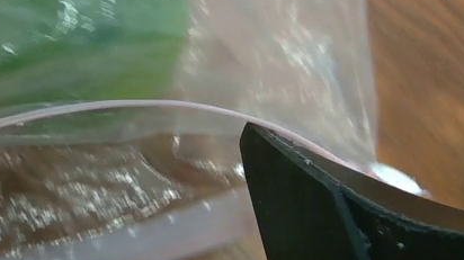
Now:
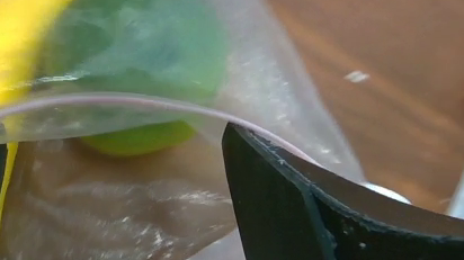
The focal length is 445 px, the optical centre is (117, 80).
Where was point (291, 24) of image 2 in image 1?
out of view
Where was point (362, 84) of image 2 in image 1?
out of view
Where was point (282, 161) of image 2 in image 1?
on the gripper
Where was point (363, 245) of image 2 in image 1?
on the gripper
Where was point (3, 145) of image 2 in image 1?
on the gripper
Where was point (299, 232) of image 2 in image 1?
on the gripper
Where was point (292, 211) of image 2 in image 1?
on the gripper
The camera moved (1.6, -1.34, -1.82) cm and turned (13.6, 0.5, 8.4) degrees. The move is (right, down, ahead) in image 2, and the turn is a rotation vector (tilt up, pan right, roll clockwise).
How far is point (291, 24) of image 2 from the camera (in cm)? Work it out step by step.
Same point in image 1: out of view, so can't triangulate
Depth ≈ 23.1 cm
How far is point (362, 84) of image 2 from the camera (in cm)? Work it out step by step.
Same point in image 1: out of view, so can't triangulate
Depth ≈ 22.0 cm
